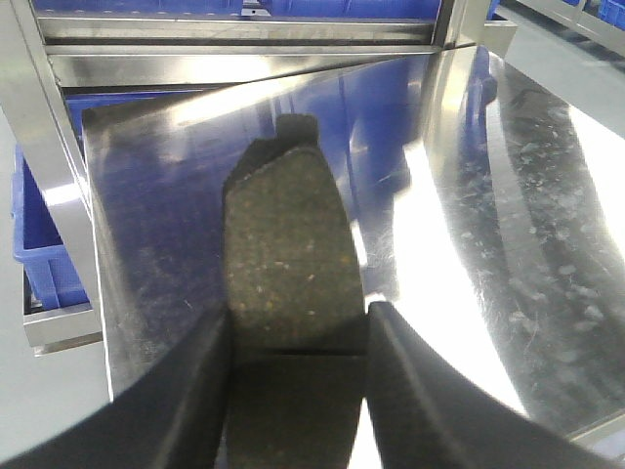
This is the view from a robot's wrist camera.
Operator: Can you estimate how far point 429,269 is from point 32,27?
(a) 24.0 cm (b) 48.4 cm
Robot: b
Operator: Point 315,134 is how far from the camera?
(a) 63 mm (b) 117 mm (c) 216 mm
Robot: b
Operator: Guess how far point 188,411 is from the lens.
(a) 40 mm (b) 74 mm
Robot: b
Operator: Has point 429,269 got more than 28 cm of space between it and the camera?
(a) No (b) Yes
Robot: b
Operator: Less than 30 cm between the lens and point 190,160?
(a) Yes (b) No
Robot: b
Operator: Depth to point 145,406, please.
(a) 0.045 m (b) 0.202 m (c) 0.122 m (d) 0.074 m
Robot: d
